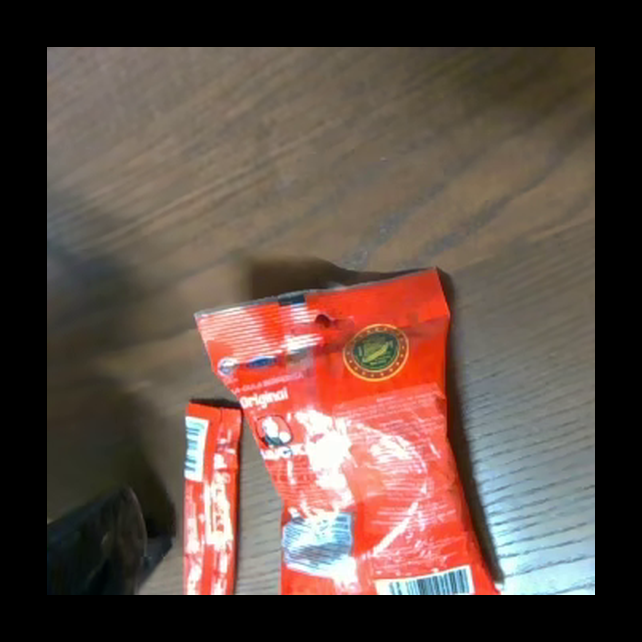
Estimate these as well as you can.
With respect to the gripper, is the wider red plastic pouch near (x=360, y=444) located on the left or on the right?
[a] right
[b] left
b
